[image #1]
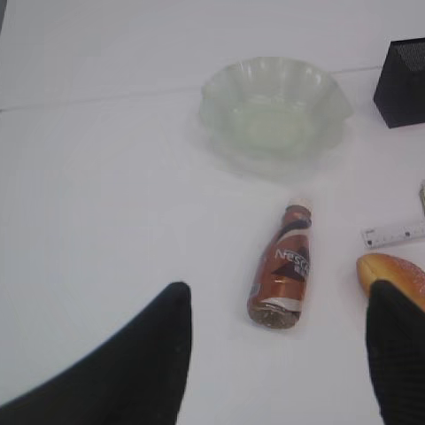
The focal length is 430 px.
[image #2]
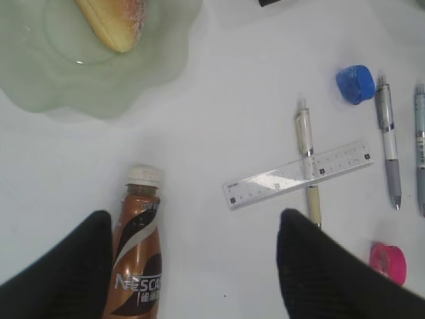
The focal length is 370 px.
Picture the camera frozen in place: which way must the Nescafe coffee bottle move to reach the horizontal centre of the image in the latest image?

Right

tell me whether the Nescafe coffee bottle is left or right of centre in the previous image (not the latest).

Right

